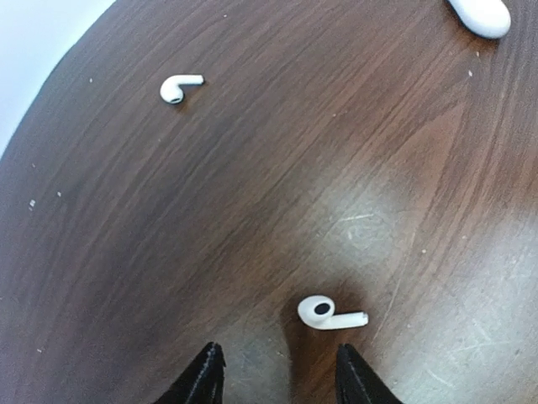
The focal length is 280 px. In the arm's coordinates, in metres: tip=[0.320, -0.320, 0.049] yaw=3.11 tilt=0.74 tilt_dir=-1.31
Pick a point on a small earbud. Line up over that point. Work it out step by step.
Small earbud: at (316, 309)
Spot straight below the gripper: (298, 340)
Error right in the picture ~ 0.009 m
Error up in the picture ~ 0.016 m
Picture right, in the arm's axes = (cos(yaw), sin(yaw)) = (cos(3.11), sin(3.11)) = (-1.000, 0.032)
Picture up, in the arm's axes = (-sin(yaw), cos(yaw)) = (-0.032, -1.000)
Move = error right * picture right + error up * picture up = 0.009 * (-1.000, 0.032) + 0.016 * (-0.032, -1.000) = (-0.010, -0.016) m
Target = tip + move = (0.320, -0.320) + (-0.010, -0.016) = (0.310, -0.336) m
Distance to move = sqrt((-0.010)**2 + (-0.016)**2) = 0.019 m
Lined up already (within 0.02 m)? 0.019 < 0.02, so yes
